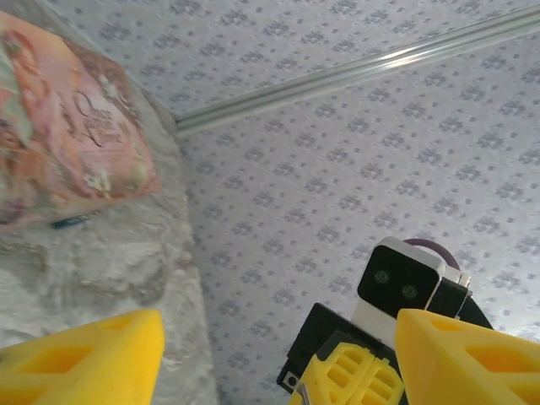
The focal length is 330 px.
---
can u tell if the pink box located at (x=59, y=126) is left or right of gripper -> left
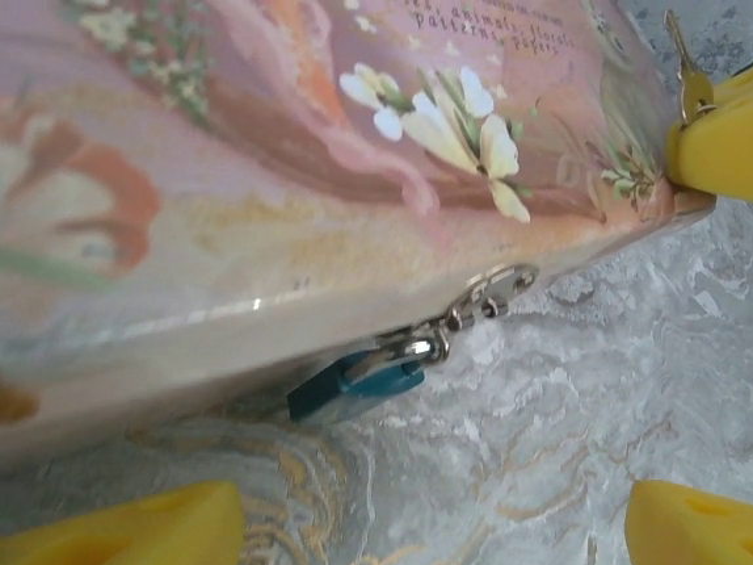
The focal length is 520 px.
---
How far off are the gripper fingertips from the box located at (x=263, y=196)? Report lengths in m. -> 0.063 m
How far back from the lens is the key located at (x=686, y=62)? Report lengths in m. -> 0.129 m
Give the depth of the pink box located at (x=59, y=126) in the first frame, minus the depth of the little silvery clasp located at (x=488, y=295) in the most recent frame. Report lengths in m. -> 0.210 m
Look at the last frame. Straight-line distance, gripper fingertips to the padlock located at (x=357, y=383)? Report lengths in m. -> 0.034 m
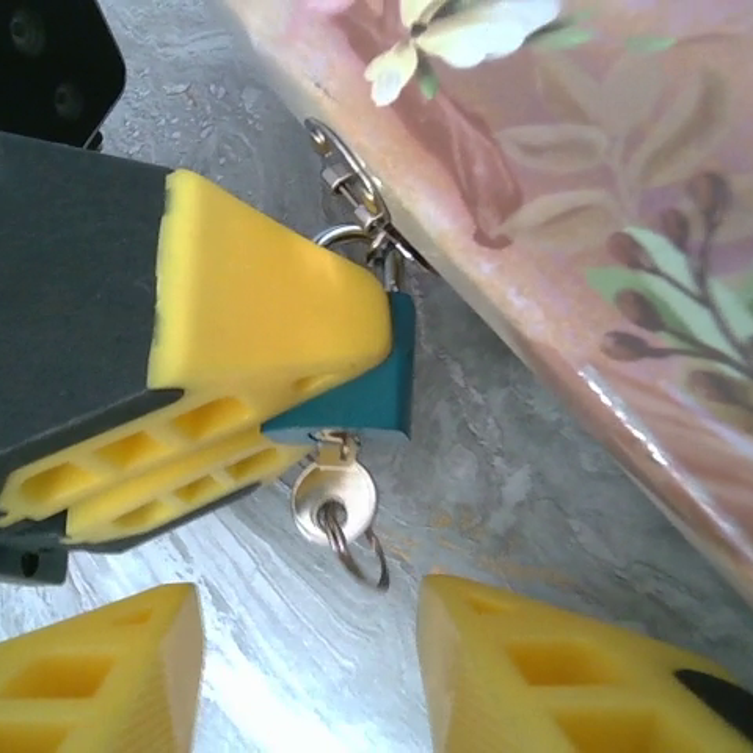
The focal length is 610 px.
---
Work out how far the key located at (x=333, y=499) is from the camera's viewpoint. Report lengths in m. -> 0.099 m
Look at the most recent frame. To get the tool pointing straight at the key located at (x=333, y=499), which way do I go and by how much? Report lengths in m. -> right by 0.004 m / up by 0.012 m
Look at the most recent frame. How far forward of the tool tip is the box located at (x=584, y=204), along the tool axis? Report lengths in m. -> 0.013 m
